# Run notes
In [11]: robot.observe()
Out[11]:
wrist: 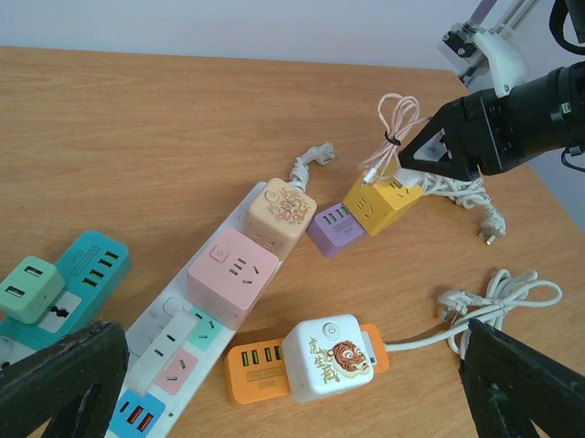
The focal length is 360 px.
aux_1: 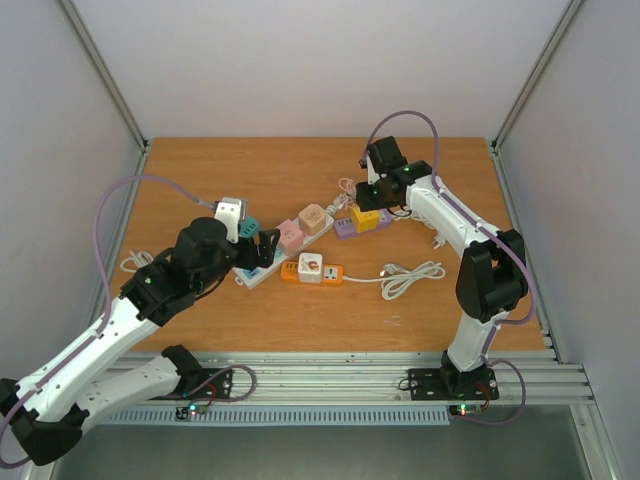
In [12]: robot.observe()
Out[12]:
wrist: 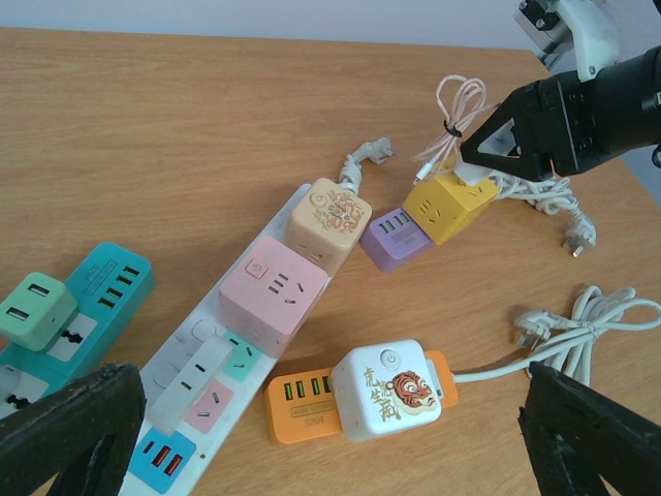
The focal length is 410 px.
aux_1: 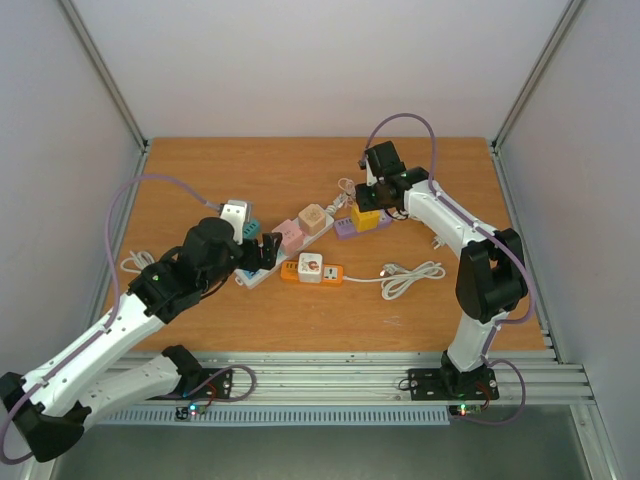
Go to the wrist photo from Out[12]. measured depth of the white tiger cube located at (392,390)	265 millimetres.
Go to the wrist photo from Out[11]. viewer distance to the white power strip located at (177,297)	332 millimetres.
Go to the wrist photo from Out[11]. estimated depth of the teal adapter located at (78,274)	319 millimetres.
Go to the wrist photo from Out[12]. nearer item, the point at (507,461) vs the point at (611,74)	The point at (611,74).
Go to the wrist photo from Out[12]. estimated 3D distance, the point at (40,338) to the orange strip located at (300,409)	182 millimetres.
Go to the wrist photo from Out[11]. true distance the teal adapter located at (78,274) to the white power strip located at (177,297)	90 millimetres.
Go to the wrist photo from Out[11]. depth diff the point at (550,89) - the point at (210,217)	-179 millimetres.
